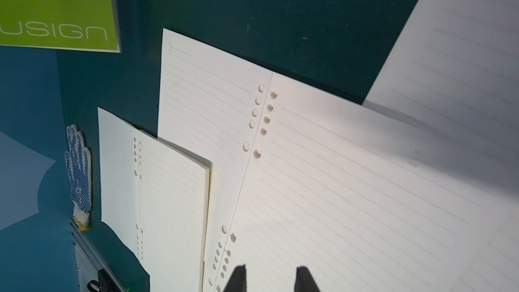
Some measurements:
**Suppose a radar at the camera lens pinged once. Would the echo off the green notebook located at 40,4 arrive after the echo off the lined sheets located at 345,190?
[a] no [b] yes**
[b]

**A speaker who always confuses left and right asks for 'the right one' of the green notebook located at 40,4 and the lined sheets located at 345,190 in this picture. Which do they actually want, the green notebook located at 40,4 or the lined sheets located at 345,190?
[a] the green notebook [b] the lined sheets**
[a]

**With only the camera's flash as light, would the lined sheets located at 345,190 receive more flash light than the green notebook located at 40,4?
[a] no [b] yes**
[b]

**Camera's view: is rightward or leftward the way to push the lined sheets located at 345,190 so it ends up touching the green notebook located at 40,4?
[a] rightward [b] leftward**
[b]

